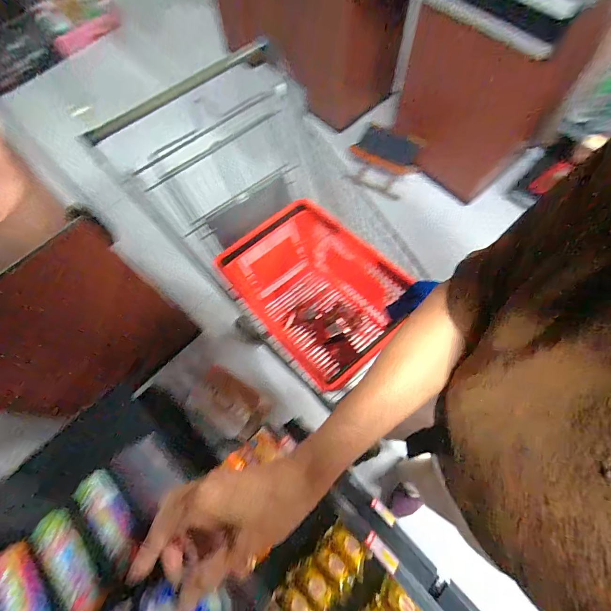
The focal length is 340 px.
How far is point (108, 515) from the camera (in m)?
0.344
